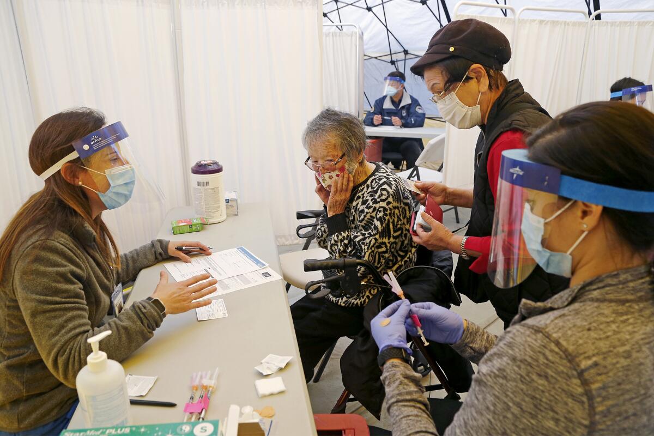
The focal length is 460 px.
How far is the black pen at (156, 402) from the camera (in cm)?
110.3
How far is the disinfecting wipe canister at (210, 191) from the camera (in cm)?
236.3
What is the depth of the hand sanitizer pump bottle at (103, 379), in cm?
87.6
